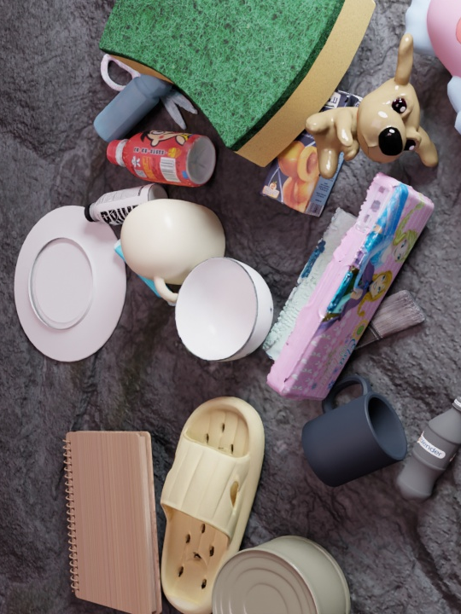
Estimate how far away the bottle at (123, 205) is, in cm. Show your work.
Endpoints: (91, 221), (156, 183)
Real size: about 9.4 cm
Size in pixels = sqrt((156 - 91)^2 + (221 - 183)^2) = 75 px
Focal length: about 780 px
Distance from the camera = focal length * real size / size in pixels = 780 * 9.4 / 75 = 97.8 cm
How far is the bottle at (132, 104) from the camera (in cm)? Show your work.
Endpoints: (100, 137), (159, 79)
Real size: about 10.1 cm
Size in pixels = sqrt((159 - 100)^2 + (137 - 79)^2) = 83 px
Distance from the camera = focal length * real size / size in pixels = 780 * 10.1 / 83 = 94.9 cm
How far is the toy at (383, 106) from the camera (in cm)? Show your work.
Endpoints: (404, 34), (433, 166)
Real size: about 12.7 cm
Size in pixels = sqrt((433 - 404)^2 + (166 - 34)^2) = 135 px
Distance from the camera = focal length * real size / size in pixels = 780 * 12.7 / 135 = 73.4 cm
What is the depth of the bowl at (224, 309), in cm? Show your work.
Endpoints: (223, 257), (223, 361)
Real size: about 11.5 cm
Size in pixels = 361 - 257 = 104 px
Distance from the camera = focal length * real size / size in pixels = 780 * 11.5 / 104 = 86.2 cm
